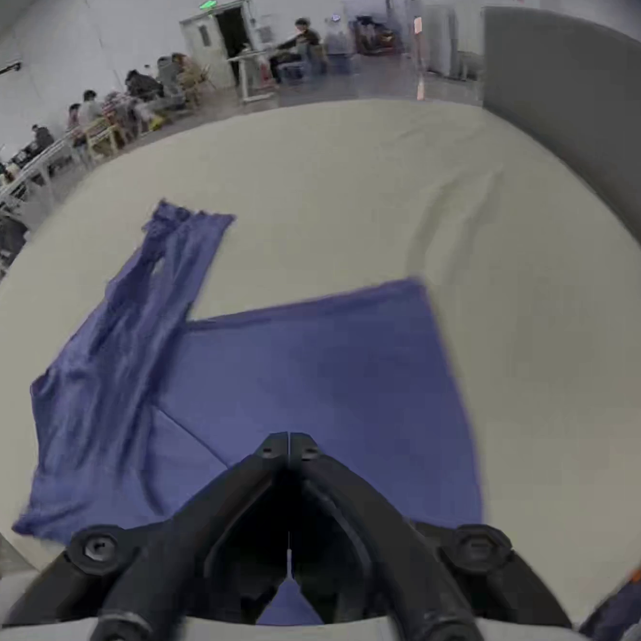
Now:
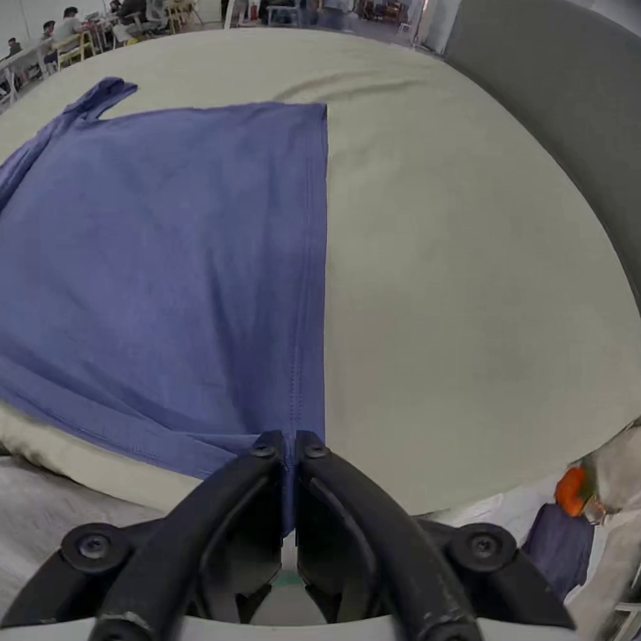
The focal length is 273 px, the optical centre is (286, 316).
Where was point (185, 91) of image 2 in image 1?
[291, 264]
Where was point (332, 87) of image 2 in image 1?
[460, 238]
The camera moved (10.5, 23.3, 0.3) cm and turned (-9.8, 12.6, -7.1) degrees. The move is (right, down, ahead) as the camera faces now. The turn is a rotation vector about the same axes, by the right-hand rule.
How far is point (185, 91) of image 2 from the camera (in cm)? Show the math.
Match in image 1: (291, 264)
Lens distortion: too large to triangulate
Depth ≈ 32.1 cm
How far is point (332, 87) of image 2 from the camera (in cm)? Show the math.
Match in image 1: (460, 238)
Lens distortion: too large to triangulate
Depth ≈ 33.6 cm
